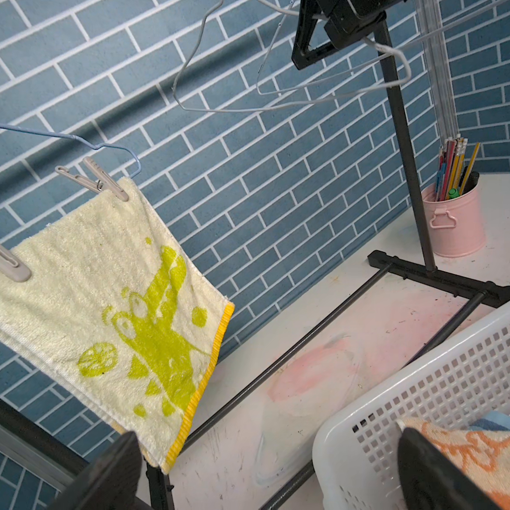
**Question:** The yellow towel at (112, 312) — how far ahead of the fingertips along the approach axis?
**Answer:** Around 18.4 cm forward.

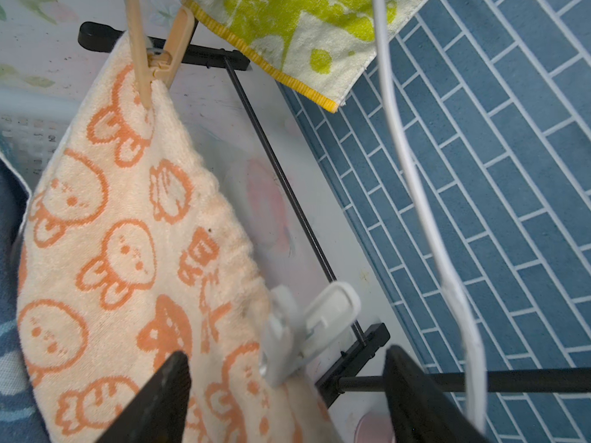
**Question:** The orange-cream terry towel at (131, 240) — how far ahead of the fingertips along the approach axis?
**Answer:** Around 11.4 cm forward.

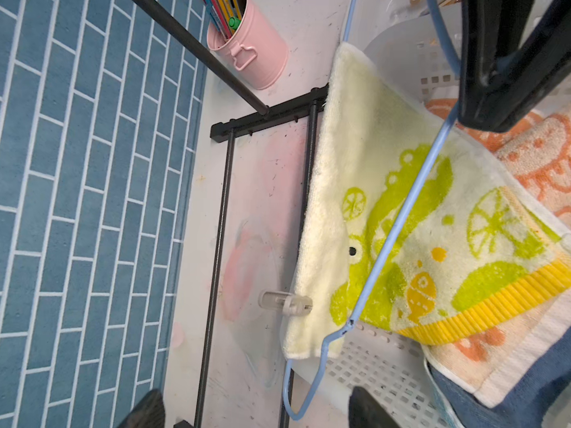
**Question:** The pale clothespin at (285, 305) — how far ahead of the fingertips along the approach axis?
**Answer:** Around 12.9 cm forward.

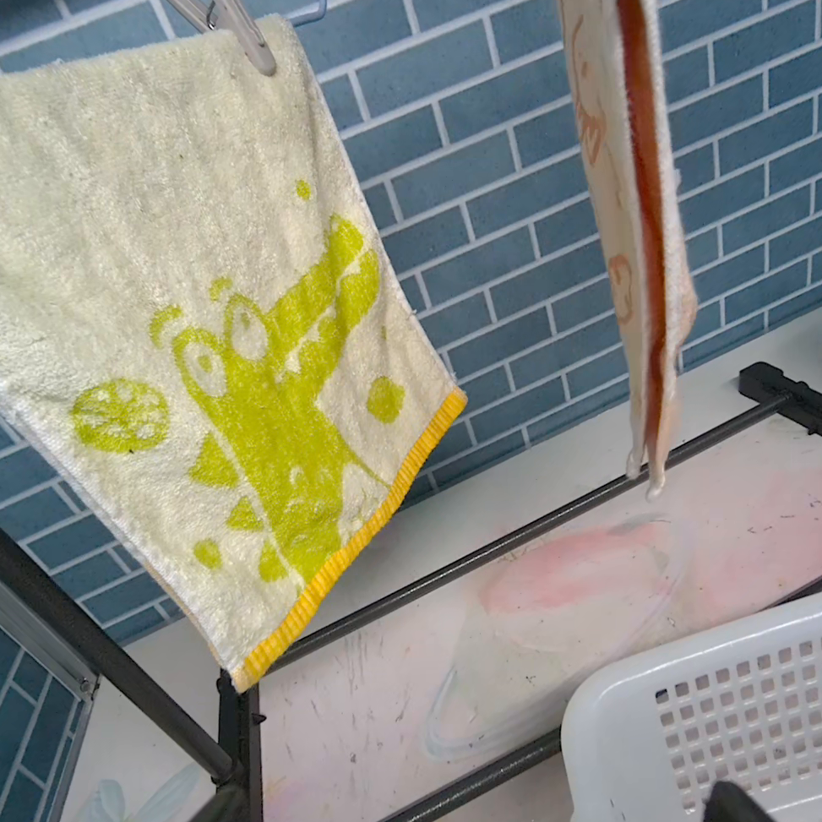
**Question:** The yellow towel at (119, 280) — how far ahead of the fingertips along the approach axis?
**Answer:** Around 16.8 cm forward.

